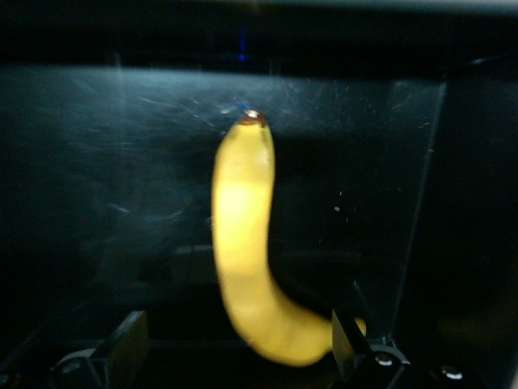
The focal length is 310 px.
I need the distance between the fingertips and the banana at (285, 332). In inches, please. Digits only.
2.6
